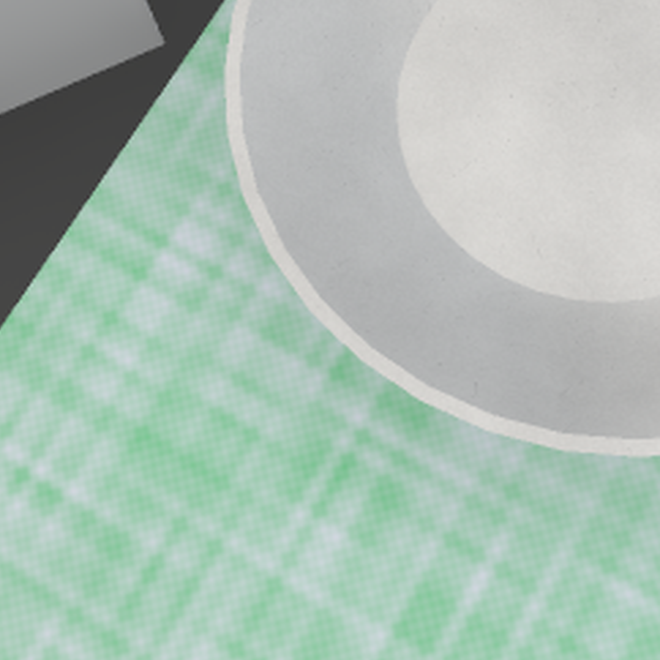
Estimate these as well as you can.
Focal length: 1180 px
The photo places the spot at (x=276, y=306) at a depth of 24.3 cm.
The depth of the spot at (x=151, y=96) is 25.8 cm.
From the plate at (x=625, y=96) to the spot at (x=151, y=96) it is 10.2 cm.
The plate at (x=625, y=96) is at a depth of 24.3 cm.
